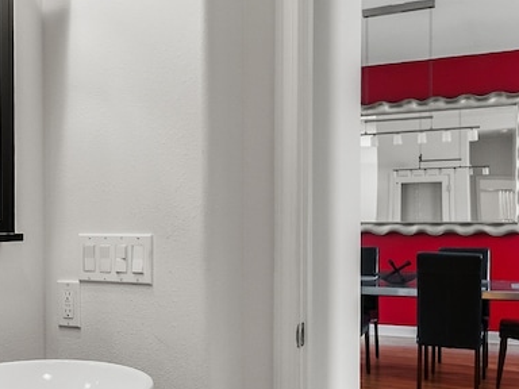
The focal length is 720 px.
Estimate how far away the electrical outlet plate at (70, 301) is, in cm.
172.3
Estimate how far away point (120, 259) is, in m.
1.634
